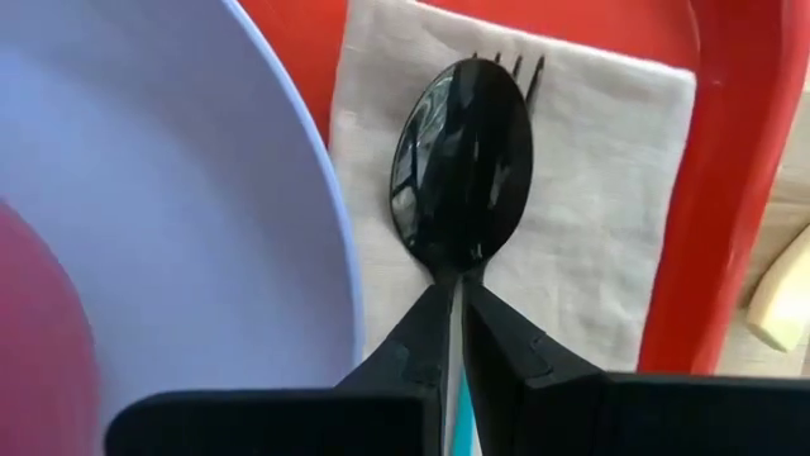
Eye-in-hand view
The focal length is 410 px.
Work out how long the spoon @ (465,157) is. (in cm) A rough figure will do. Digits only.
6
Does the spoon @ (465,157) measure less than 8 centimetres from side to side? Answer yes or no.
Yes
How far from the spoon @ (465,157) is the napkin @ (572,267) in cm? A rough figure will do. Digits only.
6
